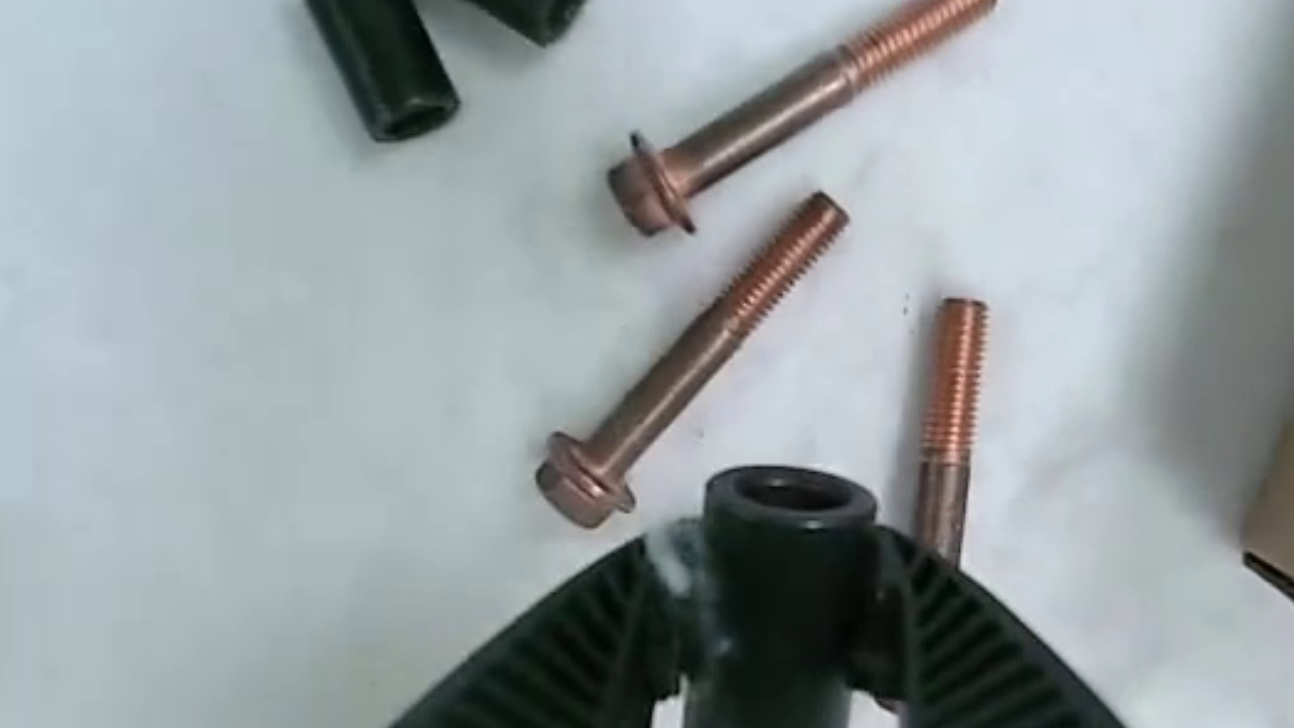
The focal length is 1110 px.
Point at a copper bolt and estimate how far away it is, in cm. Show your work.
Pixel: (653, 181)
Edges: (620, 204), (952, 36)
Apparent size = √((952 − 620)² + (204 − 36)²) = 372 px
Physical size ≈ 6.4 cm
Distance = focal length × physical size / apparent size = 1110 × 6.4 / 372 = 19.1 cm
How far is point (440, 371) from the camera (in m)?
0.213
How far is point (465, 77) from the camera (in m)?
0.207
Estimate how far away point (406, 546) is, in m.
0.217
